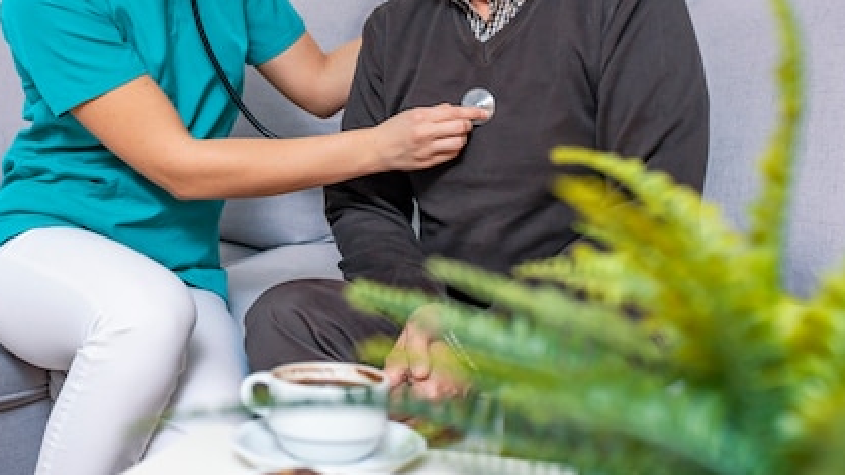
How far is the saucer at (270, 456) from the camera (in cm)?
95.2
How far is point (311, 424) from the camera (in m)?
0.925
